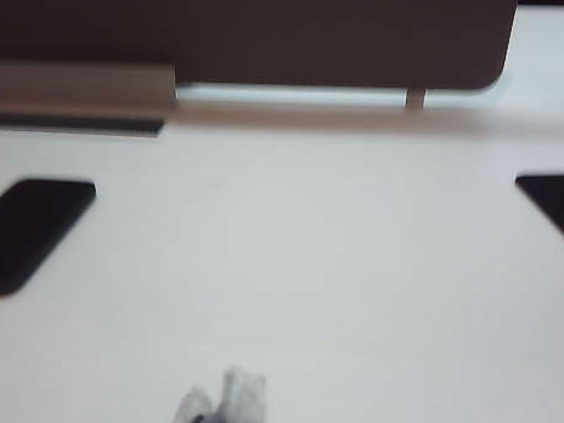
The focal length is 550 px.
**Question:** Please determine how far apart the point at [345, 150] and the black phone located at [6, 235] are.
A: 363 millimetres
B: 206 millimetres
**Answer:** A

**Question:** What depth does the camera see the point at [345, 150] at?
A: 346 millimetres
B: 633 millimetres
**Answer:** B

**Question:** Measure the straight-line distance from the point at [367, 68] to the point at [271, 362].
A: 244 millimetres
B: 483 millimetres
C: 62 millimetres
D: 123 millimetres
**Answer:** B

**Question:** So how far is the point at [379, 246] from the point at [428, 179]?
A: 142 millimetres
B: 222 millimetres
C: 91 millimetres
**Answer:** A

